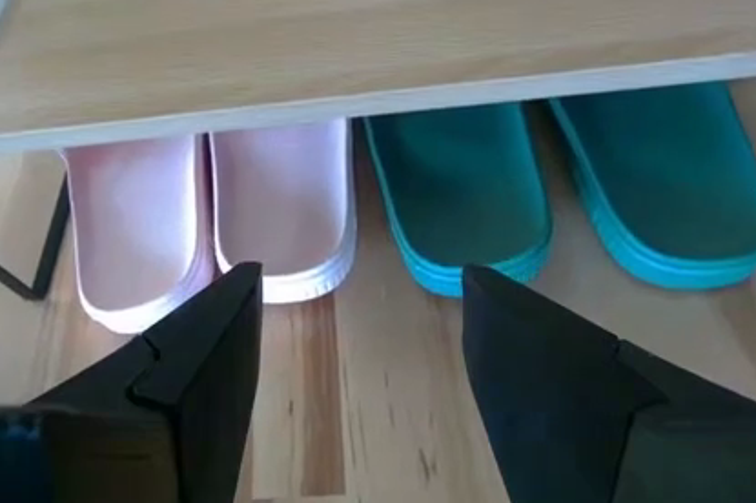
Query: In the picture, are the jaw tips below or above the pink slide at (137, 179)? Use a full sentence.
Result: The jaw tips appear below the pink slide at (137, 179) in the picture.
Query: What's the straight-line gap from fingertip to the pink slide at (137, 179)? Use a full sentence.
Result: The gap from the gripper tips to the pink slide at (137, 179) is around 286 millimetres.
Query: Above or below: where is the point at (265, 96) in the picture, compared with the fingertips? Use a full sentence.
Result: The point at (265, 96) appears above the fingertips in the picture.
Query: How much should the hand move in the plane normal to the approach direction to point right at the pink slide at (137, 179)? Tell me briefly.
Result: Shift 123 millimetres left and 63 millimetres down.
